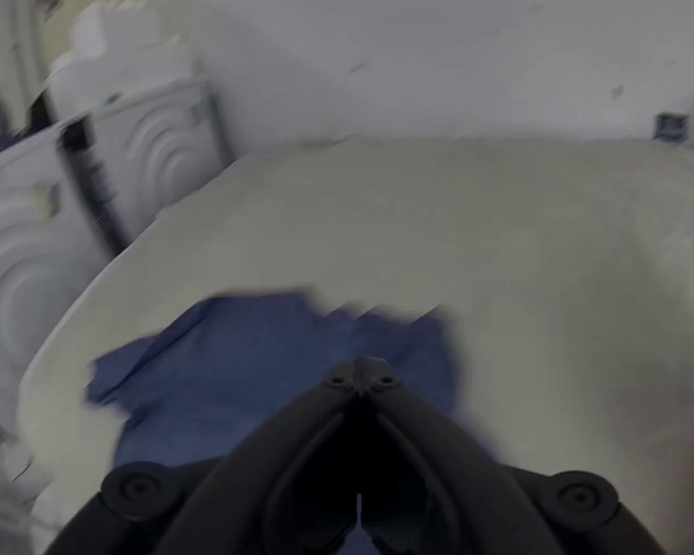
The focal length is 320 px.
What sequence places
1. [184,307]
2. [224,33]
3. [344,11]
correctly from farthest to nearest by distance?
[224,33], [344,11], [184,307]

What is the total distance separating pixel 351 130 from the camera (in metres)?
1.099

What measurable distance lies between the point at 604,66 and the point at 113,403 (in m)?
1.543

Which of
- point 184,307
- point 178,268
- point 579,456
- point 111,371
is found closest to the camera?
point 579,456

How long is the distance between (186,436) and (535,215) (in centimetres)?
61.4

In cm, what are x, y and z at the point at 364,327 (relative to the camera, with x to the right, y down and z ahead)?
(2.1, 6.1, 38.1)

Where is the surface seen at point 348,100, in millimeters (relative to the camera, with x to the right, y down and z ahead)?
(1, -633, 1029)

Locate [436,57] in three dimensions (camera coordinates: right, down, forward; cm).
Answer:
(29.6, -72.6, 86.3)

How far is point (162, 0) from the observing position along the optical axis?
85.1 cm

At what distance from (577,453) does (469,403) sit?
4.71 inches

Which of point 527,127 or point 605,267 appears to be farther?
point 527,127

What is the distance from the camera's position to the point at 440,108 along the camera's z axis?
97.3 centimetres

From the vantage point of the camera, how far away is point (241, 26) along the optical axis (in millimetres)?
907

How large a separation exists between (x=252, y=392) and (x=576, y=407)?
0.334 m

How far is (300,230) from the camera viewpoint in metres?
0.571

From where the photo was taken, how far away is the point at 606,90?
29.64 inches

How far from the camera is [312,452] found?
0.239ft

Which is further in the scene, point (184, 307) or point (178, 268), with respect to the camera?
point (178, 268)

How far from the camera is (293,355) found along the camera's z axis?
1.200 feet

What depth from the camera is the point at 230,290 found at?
466mm

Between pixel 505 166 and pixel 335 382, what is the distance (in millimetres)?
763

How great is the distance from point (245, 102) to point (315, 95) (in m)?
0.306

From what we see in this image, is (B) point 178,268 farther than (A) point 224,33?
No
